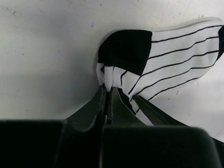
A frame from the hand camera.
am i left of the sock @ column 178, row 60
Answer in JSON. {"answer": true}
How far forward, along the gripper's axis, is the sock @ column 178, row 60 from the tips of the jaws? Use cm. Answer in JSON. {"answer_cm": 6.1}
